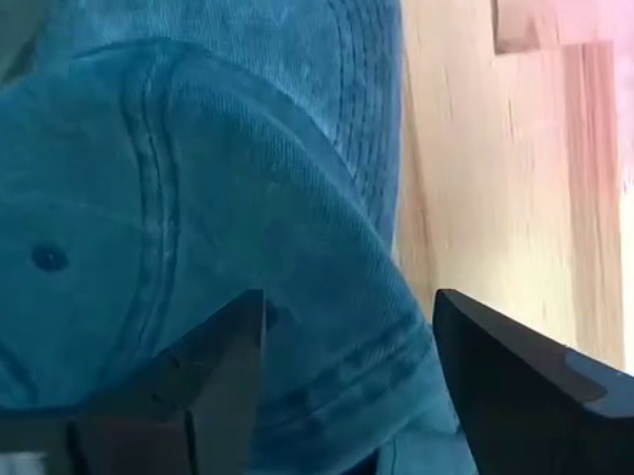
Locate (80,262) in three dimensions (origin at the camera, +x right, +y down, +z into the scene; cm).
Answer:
(-5.8, 0.6, 11.3)

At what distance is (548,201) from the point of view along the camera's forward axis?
183 mm

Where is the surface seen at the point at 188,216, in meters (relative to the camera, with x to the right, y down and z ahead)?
(-0.031, -0.005, 0.113)

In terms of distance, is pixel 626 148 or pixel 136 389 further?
pixel 626 148

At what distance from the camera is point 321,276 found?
11.5cm

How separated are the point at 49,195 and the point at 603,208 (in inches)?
7.51

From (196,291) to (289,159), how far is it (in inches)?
1.56

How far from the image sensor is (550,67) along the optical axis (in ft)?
0.577

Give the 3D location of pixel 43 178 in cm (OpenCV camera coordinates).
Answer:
(-6.5, -1.4, 11.0)

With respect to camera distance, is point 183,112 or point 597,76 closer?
point 183,112

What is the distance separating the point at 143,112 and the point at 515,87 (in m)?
0.138

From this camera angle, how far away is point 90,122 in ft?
0.359

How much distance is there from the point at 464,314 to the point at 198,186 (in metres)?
0.067

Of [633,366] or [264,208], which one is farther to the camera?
[633,366]

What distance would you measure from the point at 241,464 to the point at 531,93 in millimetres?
165

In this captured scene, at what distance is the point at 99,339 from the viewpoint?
4.50 inches

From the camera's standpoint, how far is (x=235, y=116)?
11.1 centimetres

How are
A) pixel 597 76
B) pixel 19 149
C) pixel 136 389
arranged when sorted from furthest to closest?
pixel 597 76 > pixel 19 149 > pixel 136 389

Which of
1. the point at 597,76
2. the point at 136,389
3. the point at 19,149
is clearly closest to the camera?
the point at 136,389

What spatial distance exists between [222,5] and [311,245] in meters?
0.069

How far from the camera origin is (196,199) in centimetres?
11.2

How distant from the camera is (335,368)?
11.5cm

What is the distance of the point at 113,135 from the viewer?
0.110 metres
